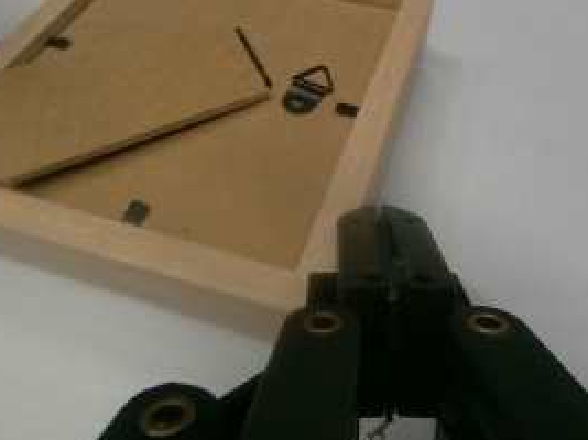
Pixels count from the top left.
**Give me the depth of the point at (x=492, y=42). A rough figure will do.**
0.18 meters

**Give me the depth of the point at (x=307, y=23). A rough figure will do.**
0.15 meters

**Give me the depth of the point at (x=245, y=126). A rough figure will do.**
0.12 meters

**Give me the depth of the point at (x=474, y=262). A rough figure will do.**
0.13 meters

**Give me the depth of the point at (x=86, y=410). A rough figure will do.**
0.12 meters

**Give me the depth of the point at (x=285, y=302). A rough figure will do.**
0.09 meters

